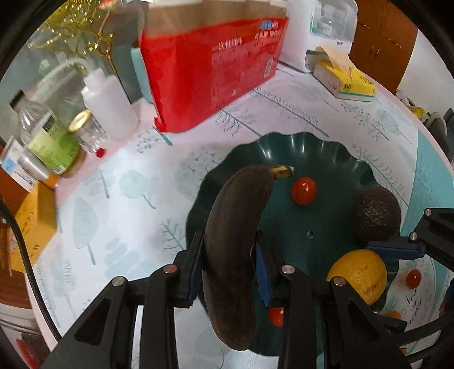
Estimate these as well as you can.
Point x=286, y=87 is 0.000 m above the table.
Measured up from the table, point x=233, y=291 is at 0.066 m.
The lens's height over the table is 0.173 m.
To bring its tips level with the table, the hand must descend 0.041 m.
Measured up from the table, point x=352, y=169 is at 0.019 m.
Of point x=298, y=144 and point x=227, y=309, point x=298, y=144 is lower.
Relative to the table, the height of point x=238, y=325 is 0.060 m.
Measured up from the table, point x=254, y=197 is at 0.068 m.
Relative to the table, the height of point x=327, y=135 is 0.000 m.
